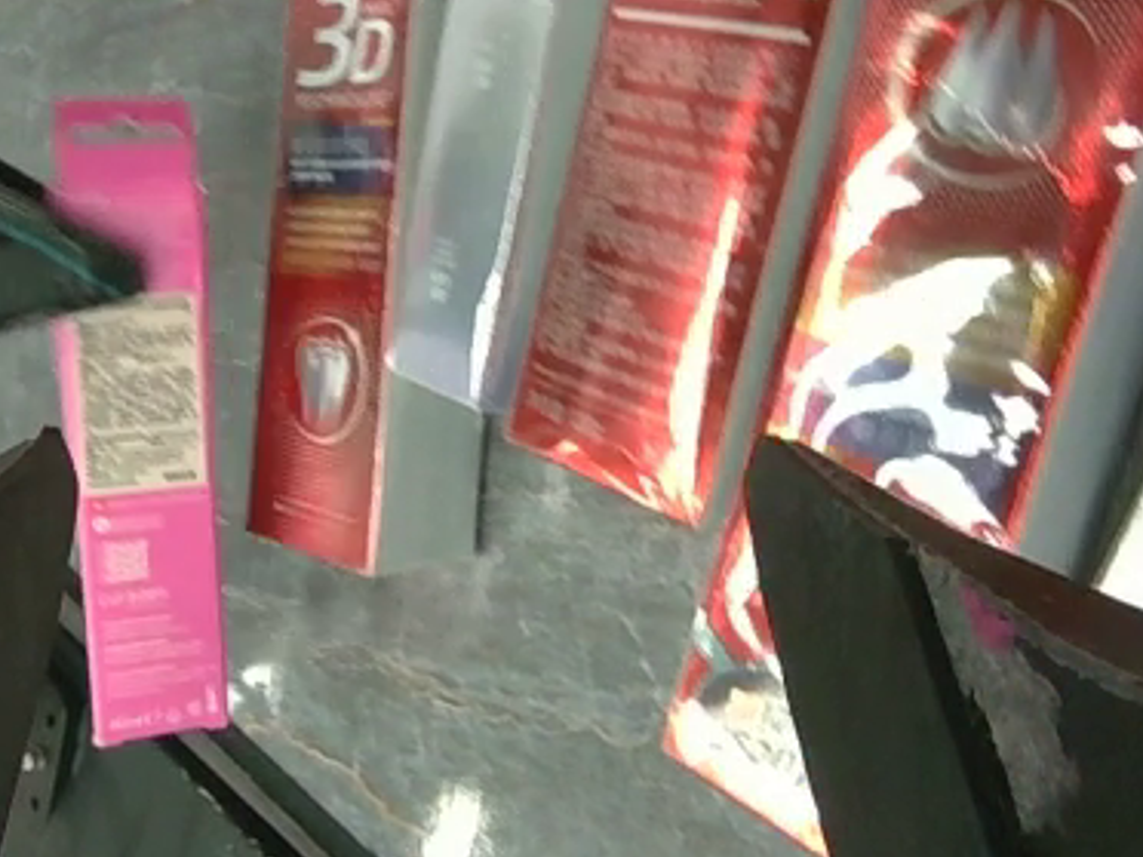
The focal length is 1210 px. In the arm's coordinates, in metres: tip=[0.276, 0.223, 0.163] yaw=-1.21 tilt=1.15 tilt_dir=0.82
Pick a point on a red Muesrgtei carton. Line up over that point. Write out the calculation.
Red Muesrgtei carton: at (364, 459)
Where the gripper would land: (913, 441)
Gap right in the image ≈ -0.132 m
Gap up in the image ≈ -0.005 m
Image right, in the arm's axes = (cos(yaw), sin(yaw)) = (cos(-1.21), sin(-1.21)) = (0.353, -0.936)
Image up, in the arm's axes = (-sin(yaw), cos(yaw)) = (0.936, 0.353)
Move = gap right × image right + gap up × image up = -0.132 × (0.353, -0.936) + (-0.005) × (0.936, 0.353) = (-0.051, 0.122) m
Target = tip + move = (0.276, 0.223) + (-0.051, 0.122) = (0.225, 0.345) m
Distance to move = √((-0.051)² + 0.122²) = 0.132 m
Already lined up (within 0.02 m)? 0.132 ≥ 0.02, so no
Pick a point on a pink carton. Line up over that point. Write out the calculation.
Pink carton: at (133, 360)
Where the gripper would land: (913, 441)
Gap right in the image ≈ -0.172 m
Gap up in the image ≈ 0.021 m
Image right, in the arm's axes = (cos(yaw), sin(yaw)) = (cos(-1.21), sin(-1.21)) = (0.353, -0.936)
Image up, in the arm's axes = (-sin(yaw), cos(yaw)) = (0.936, 0.353)
Move = gap right × image right + gap up × image up = -0.172 × (0.353, -0.936) + 0.021 × (0.936, 0.353) = (-0.041, 0.168) m
Target = tip + move = (0.276, 0.223) + (-0.041, 0.168) = (0.235, 0.391) m
Distance to move = √((-0.041)² + 0.168²) = 0.173 m
Already lined up (within 0.02 m)? 0.173 ≥ 0.02, so no
